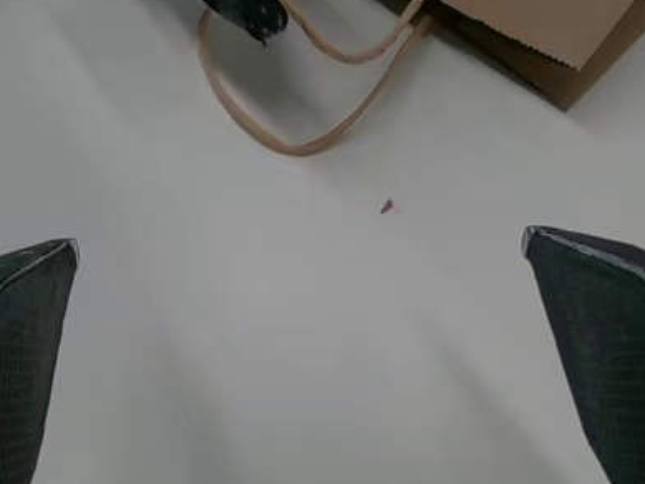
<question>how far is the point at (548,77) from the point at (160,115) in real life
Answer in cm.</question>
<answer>14.7 centimeters</answer>
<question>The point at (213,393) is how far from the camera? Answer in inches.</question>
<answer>7.3 inches</answer>
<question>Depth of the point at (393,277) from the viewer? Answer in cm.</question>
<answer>21.3 centimeters</answer>
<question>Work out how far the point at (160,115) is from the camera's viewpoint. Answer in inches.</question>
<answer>9.3 inches</answer>
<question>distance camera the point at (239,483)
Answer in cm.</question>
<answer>17.3 centimeters</answer>
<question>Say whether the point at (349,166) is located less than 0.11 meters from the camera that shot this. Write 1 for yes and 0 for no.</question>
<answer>0</answer>
